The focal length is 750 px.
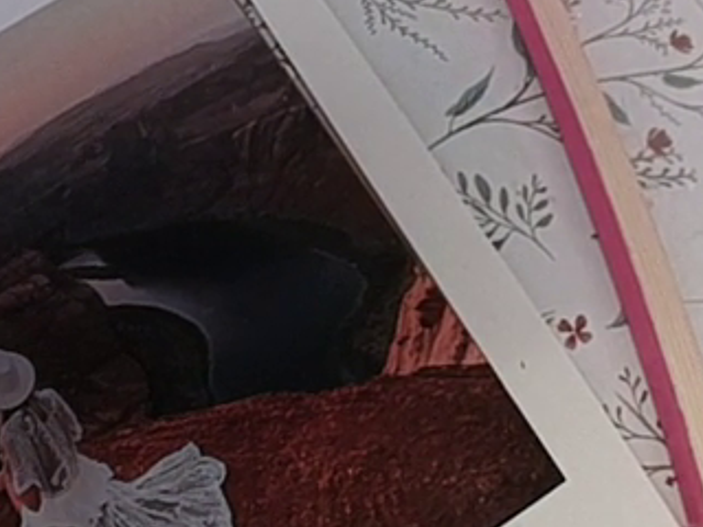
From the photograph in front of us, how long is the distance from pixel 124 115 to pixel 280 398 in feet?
0.395

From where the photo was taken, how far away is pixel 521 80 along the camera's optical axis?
28.5 centimetres

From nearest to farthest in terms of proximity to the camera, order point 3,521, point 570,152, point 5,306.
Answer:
point 3,521, point 5,306, point 570,152

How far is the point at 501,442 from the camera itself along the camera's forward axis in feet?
0.796

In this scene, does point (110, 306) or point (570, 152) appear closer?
point (110, 306)

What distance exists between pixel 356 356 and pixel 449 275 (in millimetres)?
43

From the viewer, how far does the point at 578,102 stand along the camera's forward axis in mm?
263

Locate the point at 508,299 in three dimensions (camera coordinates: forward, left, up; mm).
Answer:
(257, -55, -13)

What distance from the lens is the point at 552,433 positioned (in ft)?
0.799

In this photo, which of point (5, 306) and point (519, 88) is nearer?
point (5, 306)

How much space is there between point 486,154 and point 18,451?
0.200 m

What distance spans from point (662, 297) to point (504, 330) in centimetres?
5.7

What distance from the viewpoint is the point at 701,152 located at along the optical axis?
0.281 m

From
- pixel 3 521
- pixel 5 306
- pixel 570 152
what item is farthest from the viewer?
pixel 570 152

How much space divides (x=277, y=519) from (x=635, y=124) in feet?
0.663

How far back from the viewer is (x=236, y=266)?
0.257 m

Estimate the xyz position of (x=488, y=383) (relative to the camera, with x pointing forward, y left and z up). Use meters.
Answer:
(0.249, -0.046, -0.041)

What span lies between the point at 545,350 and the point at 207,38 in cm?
17.3

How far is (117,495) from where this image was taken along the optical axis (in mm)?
233

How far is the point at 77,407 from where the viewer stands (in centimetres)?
24.0

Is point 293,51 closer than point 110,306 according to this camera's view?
No

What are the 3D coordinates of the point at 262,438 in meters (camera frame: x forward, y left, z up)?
(0.241, 0.029, -0.058)

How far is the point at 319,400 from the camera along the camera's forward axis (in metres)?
0.245
